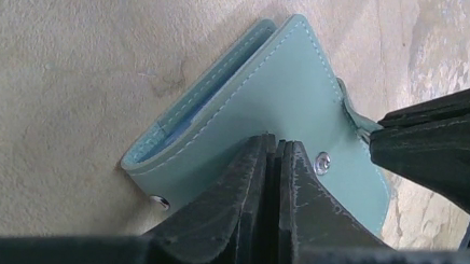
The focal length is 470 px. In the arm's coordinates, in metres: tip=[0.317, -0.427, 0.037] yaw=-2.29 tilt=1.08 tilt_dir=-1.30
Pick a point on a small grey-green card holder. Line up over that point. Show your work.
Small grey-green card holder: at (270, 91)
Spot straight below the gripper: (226, 138)
Gap right in the image ≈ 0.003 m
Gap up in the image ≈ 0.018 m
Image right, in the arm's axes = (cos(yaw), sin(yaw)) = (cos(-2.29), sin(-2.29)) = (-0.659, -0.752)
Image up, in the arm's axes = (-sin(yaw), cos(yaw)) = (0.752, -0.659)
Move = gap right × image right + gap up × image up = 0.003 × (-0.659, -0.752) + 0.018 × (0.752, -0.659) = (0.012, -0.014) m
Goal = tip + move = (0.317, -0.427) + (0.012, -0.014) = (0.329, -0.441) m
Distance to move = √(0.012² + (-0.014)²) = 0.018 m
Lined up before moving (within 0.02 m)? 0.018 < 0.02, so yes
